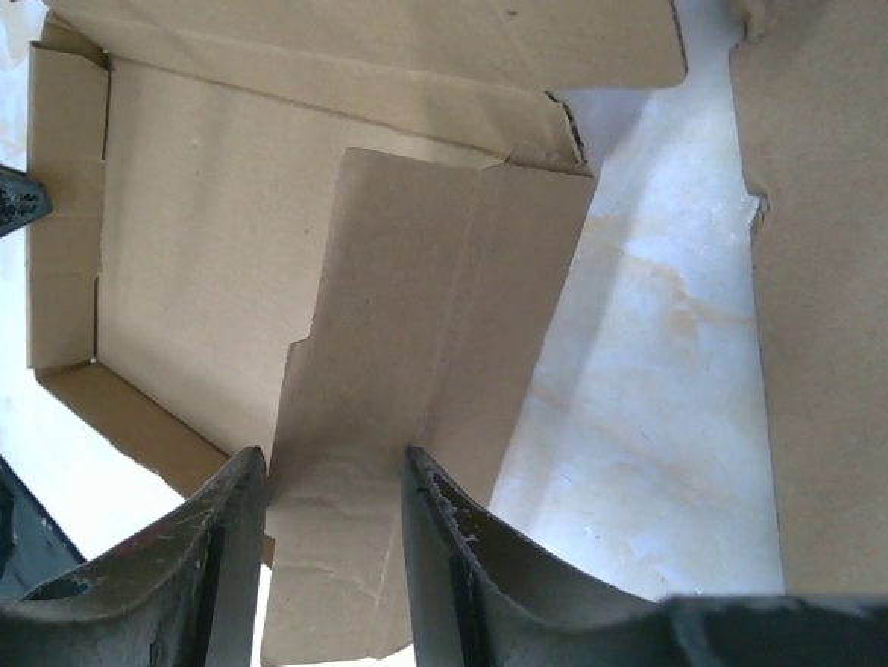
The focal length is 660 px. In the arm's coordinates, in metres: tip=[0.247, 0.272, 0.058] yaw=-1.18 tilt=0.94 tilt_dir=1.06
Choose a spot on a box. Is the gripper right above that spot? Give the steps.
Box: at (310, 166)
Spot straight below the gripper: (335, 459)
Gap right in the image ≈ -0.046 m
Gap up in the image ≈ 0.071 m
Image right, in the arm's axes = (cos(yaw), sin(yaw)) = (cos(-1.18), sin(-1.18)) = (0.381, -0.925)
Image up, in the arm's axes = (-sin(yaw), cos(yaw)) = (0.925, 0.381)
Move = gap right × image right + gap up × image up = -0.046 × (0.381, -0.925) + 0.071 × (0.925, 0.381) = (0.048, 0.070) m
Target = tip + move = (0.247, 0.272) + (0.048, 0.070) = (0.295, 0.342) m
Length of the move = √(0.048² + 0.070²) = 0.085 m
Lined up (within 0.02 m)? 0.085 ≥ 0.02, so no
